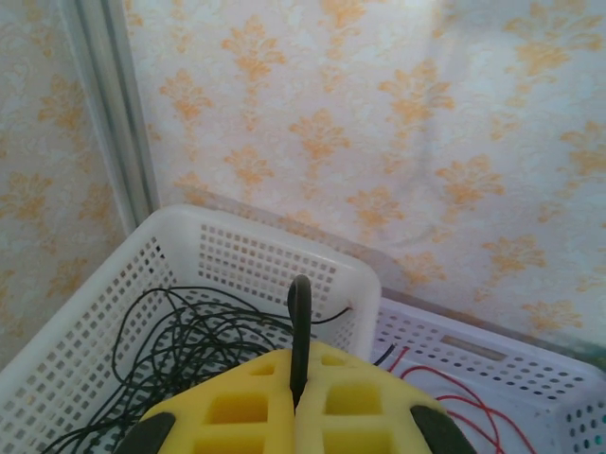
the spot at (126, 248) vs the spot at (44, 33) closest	the spot at (44, 33)
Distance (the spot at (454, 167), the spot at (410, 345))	210 mm
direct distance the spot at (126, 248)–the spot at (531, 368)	437 mm
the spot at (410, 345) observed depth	421 mm
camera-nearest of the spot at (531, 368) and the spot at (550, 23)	the spot at (550, 23)
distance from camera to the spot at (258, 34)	311 mm
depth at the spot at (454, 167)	326 mm
